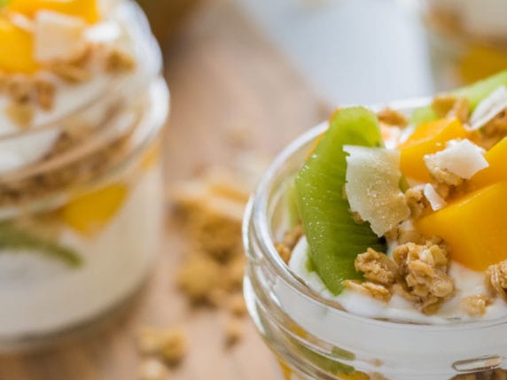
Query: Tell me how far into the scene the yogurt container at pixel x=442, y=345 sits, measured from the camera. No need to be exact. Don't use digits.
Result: three hundred sixty-two millimetres
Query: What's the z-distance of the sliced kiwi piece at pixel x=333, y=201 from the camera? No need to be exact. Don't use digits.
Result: three hundred seventy-eight millimetres
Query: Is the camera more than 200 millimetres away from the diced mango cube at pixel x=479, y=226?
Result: yep
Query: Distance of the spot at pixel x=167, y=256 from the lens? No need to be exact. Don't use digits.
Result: four hundred seventy-nine millimetres
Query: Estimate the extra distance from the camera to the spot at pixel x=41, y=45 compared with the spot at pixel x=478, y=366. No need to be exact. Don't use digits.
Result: sixty-nine millimetres
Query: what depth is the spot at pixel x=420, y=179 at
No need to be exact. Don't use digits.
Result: three hundred eighty-two millimetres
